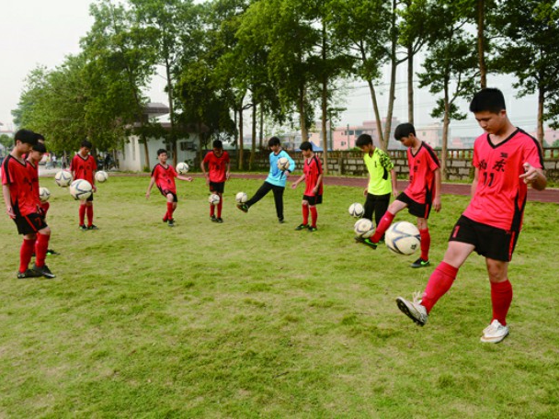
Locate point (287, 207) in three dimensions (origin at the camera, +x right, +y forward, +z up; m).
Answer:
(0.26, 14.69, 0.08)

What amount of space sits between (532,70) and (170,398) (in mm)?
22957

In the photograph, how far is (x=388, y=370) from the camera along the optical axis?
11.8ft

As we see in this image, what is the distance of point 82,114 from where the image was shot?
4219 centimetres

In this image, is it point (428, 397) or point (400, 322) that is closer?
point (428, 397)

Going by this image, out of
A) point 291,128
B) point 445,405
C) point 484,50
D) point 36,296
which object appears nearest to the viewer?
point 445,405

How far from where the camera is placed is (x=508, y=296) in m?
4.14

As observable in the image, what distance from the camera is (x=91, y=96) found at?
4059cm

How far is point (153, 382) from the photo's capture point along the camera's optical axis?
344 cm

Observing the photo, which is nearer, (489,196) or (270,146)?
(489,196)

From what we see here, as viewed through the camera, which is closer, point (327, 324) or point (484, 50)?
point (327, 324)

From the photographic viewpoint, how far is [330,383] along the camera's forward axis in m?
3.40

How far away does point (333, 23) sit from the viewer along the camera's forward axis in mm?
24711

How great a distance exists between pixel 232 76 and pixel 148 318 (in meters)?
32.1

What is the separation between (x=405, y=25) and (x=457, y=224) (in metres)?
20.3

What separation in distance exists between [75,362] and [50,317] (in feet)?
4.43

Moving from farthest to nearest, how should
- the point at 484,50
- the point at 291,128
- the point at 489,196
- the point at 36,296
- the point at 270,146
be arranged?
the point at 291,128, the point at 484,50, the point at 270,146, the point at 36,296, the point at 489,196

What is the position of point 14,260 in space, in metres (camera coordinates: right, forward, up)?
(-4.69, 7.74, -0.90)

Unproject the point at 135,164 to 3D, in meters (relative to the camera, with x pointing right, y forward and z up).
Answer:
(-14.92, 45.57, 4.62)

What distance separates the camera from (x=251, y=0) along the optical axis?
3641 cm

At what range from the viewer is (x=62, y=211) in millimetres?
14290

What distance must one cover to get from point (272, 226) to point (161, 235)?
269cm

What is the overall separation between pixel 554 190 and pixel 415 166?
14.2m
